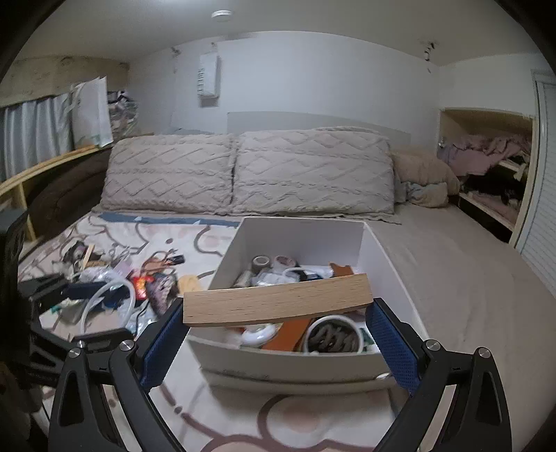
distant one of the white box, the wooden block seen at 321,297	The white box
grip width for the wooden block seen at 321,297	0.018m
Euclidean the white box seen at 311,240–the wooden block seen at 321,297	0.359m
